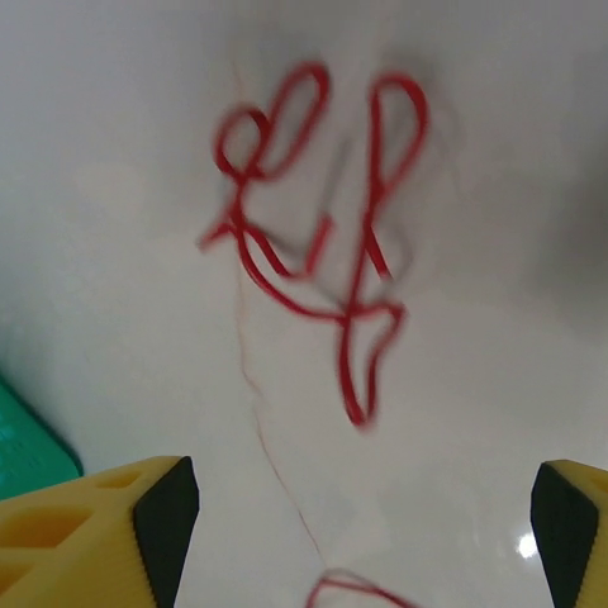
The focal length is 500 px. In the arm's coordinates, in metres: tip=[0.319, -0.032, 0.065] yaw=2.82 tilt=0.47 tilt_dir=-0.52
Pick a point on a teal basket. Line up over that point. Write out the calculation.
Teal basket: pixel (9, 455)
Going straight down, the gripper lands at: (448, 365)
Gap right in the picture ≈ -0.199 m
Gap up in the picture ≈ -0.086 m
Picture right, in the arm's axes = (cos(yaw), sin(yaw)) = (cos(2.82), sin(2.82)) = (-0.949, 0.316)
Picture up, in the arm's axes = (-sin(yaw), cos(yaw)) = (-0.316, -0.949)
Move = gap right × picture right + gap up × picture up = -0.199 × (-0.949, 0.316) + (-0.086) × (-0.316, -0.949) = (0.216, 0.019) m
Goal = tip + move = (0.319, -0.032) + (0.216, 0.019) = (0.535, -0.013) m
Distance to move = √(0.216² + 0.019²) = 0.217 m
Lined up before moving (within 0.02 m)? 0.217 ≥ 0.02, so no
